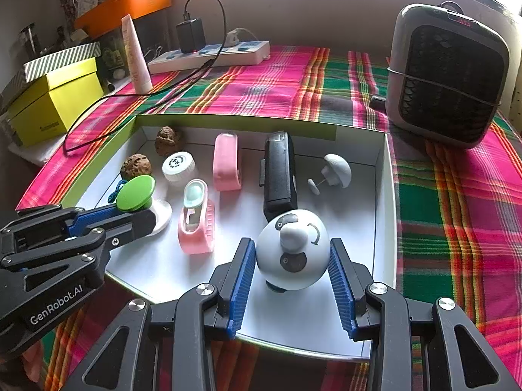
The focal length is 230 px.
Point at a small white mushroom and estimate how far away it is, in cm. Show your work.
Location: (337, 172)
Edges: (321, 171), (345, 187)
Apparent span = sqrt((345 - 321)**2 + (187 - 171)**2) = 29 px
Physical span ~ 2.0 cm
Distance from the camera = focal length * physical span / apparent span = 230 * 2.0 / 29 = 15.9 cm
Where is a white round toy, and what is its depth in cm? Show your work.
Location: (293, 245)
Edges: (258, 268), (327, 233)
Apparent span = sqrt((327 - 258)**2 + (268 - 233)**2) = 77 px
Physical span ~ 3.8 cm
Distance from the camera = focal length * physical span / apparent span = 230 * 3.8 / 77 = 11.4 cm
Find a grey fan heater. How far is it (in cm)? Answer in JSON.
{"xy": [447, 69], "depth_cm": 14.7}
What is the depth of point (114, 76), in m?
0.42
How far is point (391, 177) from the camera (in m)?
0.13
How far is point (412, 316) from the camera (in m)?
0.06
